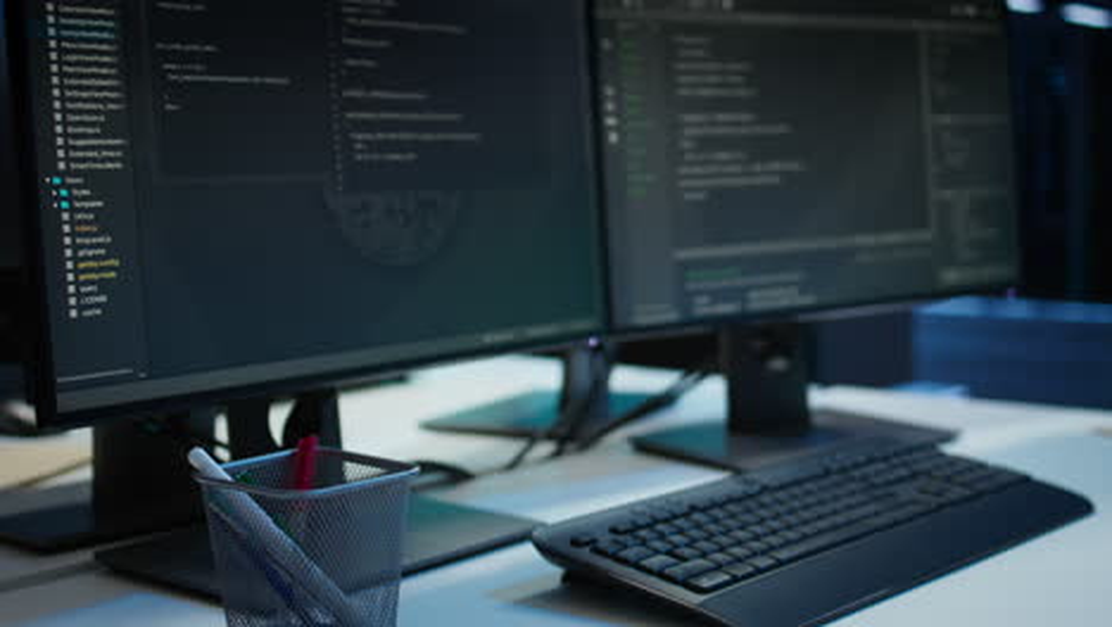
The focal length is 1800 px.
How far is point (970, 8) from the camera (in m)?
1.67
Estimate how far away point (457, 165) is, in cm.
136.1
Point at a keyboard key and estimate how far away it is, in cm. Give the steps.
Location: (823, 542)
Endpoints: (773, 556), (875, 526)
Apparent size = √((875 − 773)² + (556 − 526)²) = 106 px
Real size ≈ 7.2 cm
Depth = focal length × real size ÷ apparent size = 1800 × 7.2 ÷ 106 = 122.3 cm
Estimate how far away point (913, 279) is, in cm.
163.0
